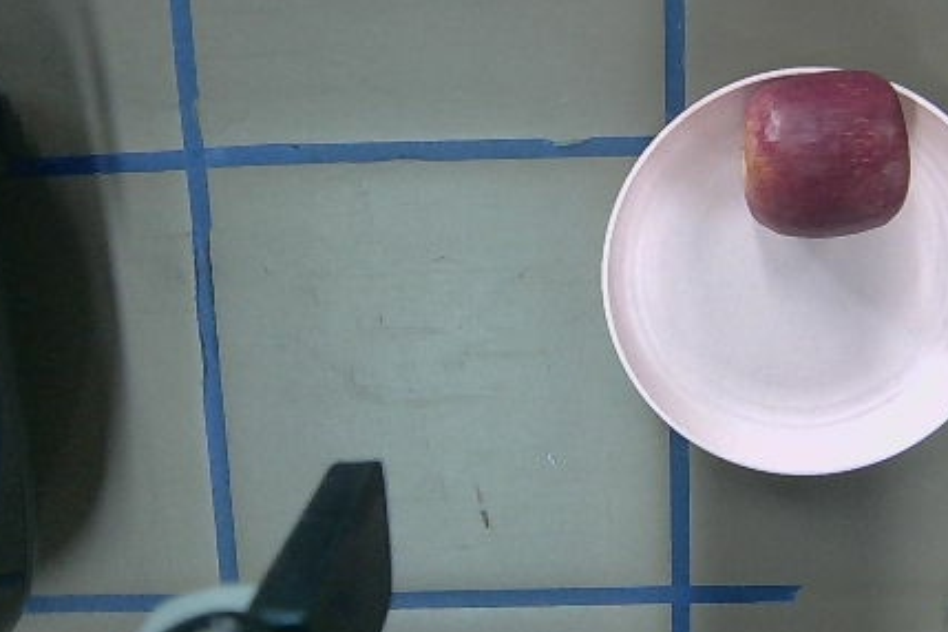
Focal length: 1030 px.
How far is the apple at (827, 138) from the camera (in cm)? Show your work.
Physical size ≈ 7.2 cm
Edges: (827, 71), (827, 237)
Size in pixels = 237 − 71 = 166 px
Depth = focal length × physical size ÷ size in pixels = 1030 × 7.2 ÷ 166 = 44.7 cm
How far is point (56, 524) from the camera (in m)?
0.544
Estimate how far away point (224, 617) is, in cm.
10.8
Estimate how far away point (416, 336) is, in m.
0.527
